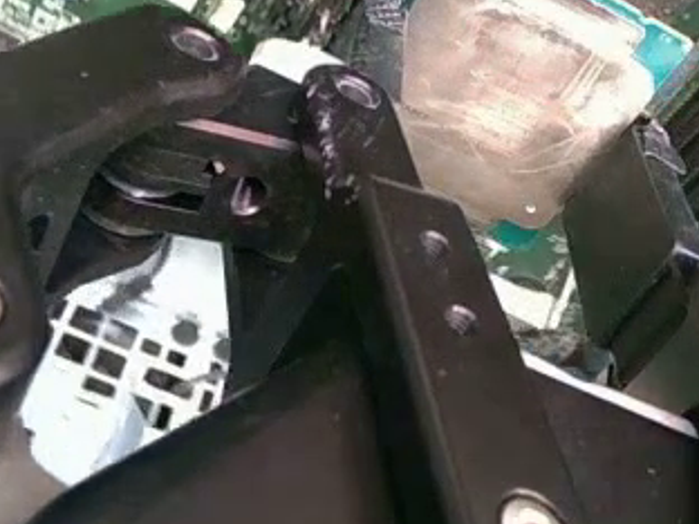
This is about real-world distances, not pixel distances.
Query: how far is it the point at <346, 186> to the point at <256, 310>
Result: 0.022 m.
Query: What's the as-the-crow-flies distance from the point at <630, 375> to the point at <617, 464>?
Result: 0.037 m.
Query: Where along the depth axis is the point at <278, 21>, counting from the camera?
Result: 0.229 m.
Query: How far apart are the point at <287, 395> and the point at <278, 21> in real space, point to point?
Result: 0.172 m.
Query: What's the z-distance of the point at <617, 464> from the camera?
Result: 0.083 m.
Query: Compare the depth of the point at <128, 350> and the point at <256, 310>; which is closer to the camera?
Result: The point at <256, 310>.
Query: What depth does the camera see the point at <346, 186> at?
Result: 0.094 m.
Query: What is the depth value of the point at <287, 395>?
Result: 0.074 m.
